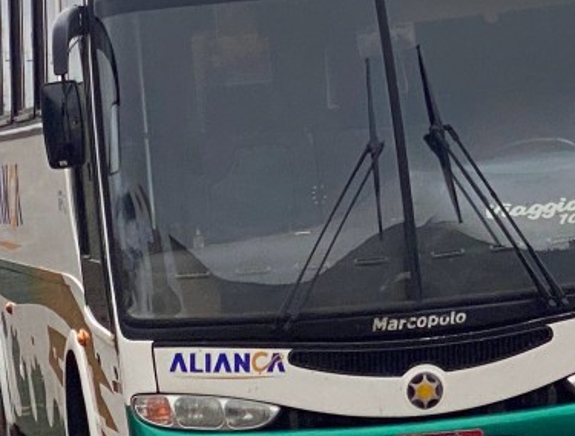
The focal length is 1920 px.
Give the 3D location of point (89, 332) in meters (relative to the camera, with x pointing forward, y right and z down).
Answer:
(8.34, -0.86, 0.49)

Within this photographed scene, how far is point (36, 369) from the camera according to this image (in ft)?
34.2

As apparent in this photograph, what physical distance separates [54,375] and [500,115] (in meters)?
3.06

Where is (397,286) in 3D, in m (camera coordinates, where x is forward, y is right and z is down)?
(7.40, 0.43, 0.26)

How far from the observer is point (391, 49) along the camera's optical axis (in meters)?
7.67

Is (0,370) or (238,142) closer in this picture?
(238,142)

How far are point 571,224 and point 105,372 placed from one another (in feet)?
6.60

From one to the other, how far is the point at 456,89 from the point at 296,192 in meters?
0.77

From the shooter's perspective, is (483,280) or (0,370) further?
(0,370)

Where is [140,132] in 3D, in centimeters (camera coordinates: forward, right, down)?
(764, -58, -34)

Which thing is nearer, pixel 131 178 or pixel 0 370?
pixel 131 178

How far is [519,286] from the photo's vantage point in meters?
7.46

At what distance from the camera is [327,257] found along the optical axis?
292 inches

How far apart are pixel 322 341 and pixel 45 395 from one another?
10.5 ft

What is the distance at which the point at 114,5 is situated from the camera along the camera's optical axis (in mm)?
7762

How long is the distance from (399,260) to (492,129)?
2.25 feet

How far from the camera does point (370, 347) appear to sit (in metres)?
7.32

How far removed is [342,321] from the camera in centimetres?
733

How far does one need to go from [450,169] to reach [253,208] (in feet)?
2.58

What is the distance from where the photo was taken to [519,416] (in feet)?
24.3

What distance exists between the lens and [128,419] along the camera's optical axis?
24.5 ft
